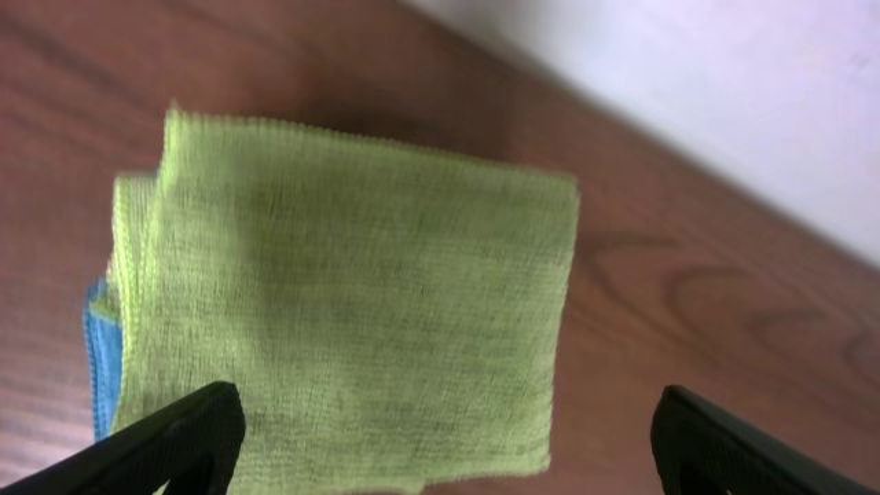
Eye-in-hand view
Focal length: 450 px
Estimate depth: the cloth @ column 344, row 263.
About 15.1 cm
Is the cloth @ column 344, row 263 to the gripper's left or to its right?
Left
